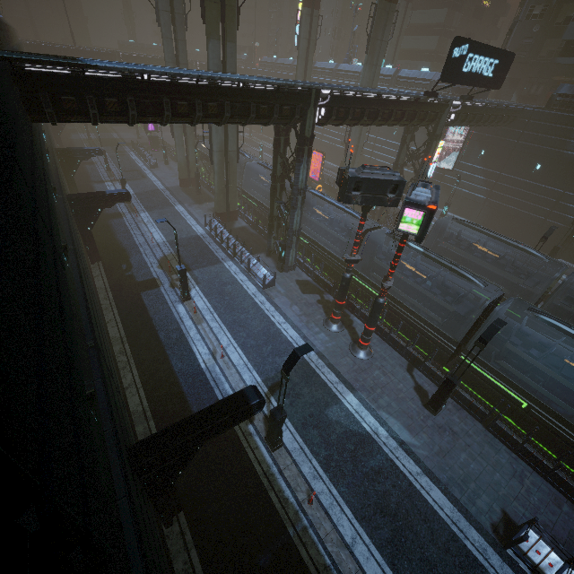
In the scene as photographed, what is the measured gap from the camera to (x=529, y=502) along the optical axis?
1137 cm

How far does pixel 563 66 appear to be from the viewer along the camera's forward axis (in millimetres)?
33938

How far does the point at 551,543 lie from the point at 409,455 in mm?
5144

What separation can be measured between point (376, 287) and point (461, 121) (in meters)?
17.6

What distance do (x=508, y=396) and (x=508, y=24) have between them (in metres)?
77.7

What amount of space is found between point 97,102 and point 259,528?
1632 centimetres

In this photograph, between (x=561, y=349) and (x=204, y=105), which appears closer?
(x=204, y=105)

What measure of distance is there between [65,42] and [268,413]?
361 feet

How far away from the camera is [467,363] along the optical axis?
15.1 metres

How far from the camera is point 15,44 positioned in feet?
83.0

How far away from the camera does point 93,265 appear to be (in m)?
20.8

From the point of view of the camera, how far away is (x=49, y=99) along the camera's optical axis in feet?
32.1

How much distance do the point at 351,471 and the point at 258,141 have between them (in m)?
62.0

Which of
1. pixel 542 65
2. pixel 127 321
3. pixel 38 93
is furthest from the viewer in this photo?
pixel 542 65

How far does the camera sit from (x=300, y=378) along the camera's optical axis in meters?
14.9

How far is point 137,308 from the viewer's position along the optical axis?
58.0 feet

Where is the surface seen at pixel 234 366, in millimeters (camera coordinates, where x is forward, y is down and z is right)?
(15094, 4174, -2759)

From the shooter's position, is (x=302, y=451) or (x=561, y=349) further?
(x=561, y=349)

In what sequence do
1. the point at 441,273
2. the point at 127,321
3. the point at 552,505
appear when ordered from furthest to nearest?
the point at 441,273 → the point at 127,321 → the point at 552,505

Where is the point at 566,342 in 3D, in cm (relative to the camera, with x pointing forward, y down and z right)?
(1683, 323, 1638)

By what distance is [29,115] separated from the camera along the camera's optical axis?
9.97 m

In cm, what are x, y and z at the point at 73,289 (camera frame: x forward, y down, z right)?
(884, 7, -659)

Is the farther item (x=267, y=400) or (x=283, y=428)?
(x=267, y=400)
